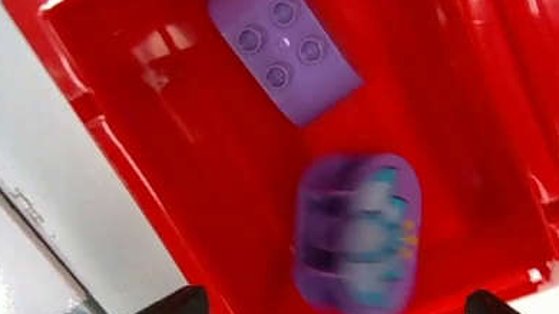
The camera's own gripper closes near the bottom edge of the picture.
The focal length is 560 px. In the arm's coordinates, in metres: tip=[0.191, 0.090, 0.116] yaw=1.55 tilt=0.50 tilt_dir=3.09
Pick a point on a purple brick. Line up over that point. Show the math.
Purple brick: pixel (258, 10)
Where the gripper would land: (335, 216)
Error right in the picture ~ -0.027 m
Error up in the picture ~ 0.071 m
Picture right, in the arm's axes = (cos(yaw), sin(yaw)) = (cos(1.55), sin(1.55)) = (0.021, 1.000)
Picture up, in the arm's axes = (-sin(yaw), cos(yaw)) = (-1.000, 0.021)
Move = error right * picture right + error up * picture up = -0.027 * (0.021, 1.000) + 0.071 * (-1.000, 0.021) = (-0.072, -0.026) m
Goal = tip + move = (0.191, 0.090) + (-0.072, -0.026) = (0.119, 0.064) m
Length of the move = sqrt((-0.072)**2 + (-0.026)**2) = 0.077 m
Lined up before the move (within 0.02 m)? 0.077 >= 0.02, so no
